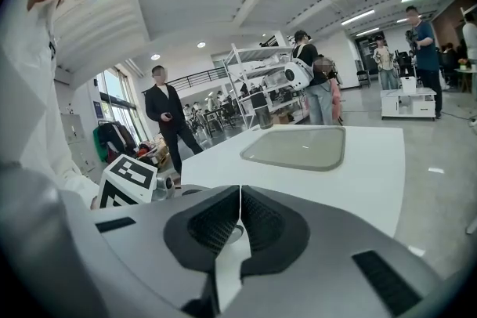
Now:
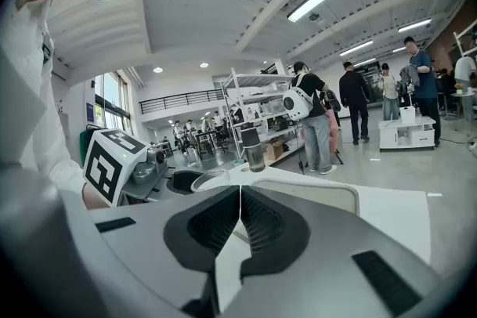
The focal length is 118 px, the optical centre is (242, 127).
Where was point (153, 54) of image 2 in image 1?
[152, 41]
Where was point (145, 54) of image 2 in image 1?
[144, 43]
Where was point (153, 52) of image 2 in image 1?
[152, 39]
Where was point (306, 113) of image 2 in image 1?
[307, 83]
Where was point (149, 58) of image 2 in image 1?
[148, 46]
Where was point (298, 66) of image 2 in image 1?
[299, 37]
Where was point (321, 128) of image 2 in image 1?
[323, 95]
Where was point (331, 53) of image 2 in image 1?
[332, 22]
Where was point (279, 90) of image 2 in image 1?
[281, 62]
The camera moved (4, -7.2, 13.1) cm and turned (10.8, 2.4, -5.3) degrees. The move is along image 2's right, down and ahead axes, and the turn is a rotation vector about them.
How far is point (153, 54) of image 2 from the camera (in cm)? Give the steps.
Match in image 1: (152, 41)
Lens distortion: too large to triangulate
Estimated depth ~ 177.1 cm
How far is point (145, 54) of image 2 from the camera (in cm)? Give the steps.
Match in image 1: (144, 43)
Lens distortion: too large to triangulate
Estimated depth ~ 164.5 cm
